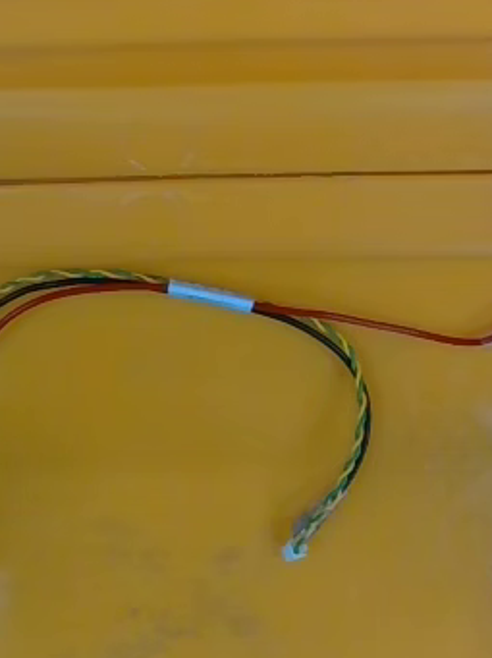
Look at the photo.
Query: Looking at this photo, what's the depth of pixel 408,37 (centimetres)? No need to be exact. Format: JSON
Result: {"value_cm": 19}
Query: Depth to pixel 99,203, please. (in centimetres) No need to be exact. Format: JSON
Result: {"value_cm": 13}
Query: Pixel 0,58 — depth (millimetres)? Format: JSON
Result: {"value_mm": 180}
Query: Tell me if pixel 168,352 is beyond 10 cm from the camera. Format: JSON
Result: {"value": true}
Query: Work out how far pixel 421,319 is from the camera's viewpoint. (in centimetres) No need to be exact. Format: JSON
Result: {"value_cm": 21}
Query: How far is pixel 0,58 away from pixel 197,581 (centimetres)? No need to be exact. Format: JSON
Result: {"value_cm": 17}
